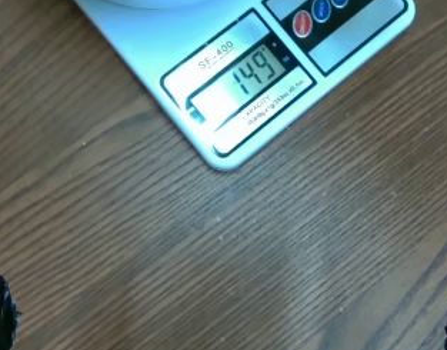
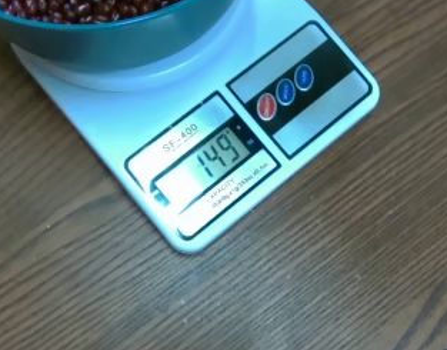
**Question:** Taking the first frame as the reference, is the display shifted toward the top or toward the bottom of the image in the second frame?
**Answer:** Toward the bottom.

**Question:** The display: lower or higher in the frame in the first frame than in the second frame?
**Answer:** Higher.

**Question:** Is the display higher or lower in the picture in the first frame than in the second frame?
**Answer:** Higher.

